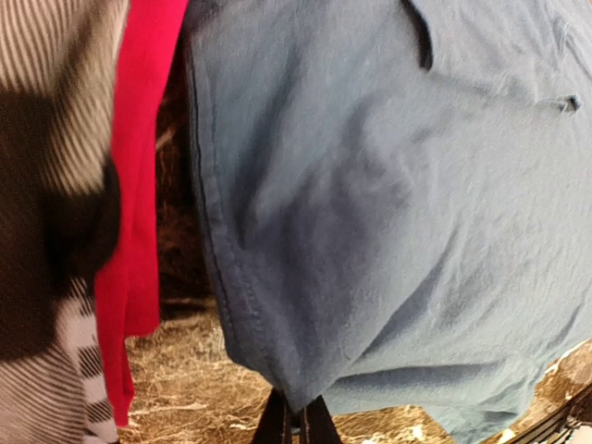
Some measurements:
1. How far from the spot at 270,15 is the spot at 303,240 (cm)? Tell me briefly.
They're about 9 cm apart.
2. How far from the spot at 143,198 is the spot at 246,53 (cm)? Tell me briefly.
They're about 7 cm apart.
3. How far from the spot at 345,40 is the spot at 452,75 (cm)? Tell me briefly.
They're about 6 cm apart.
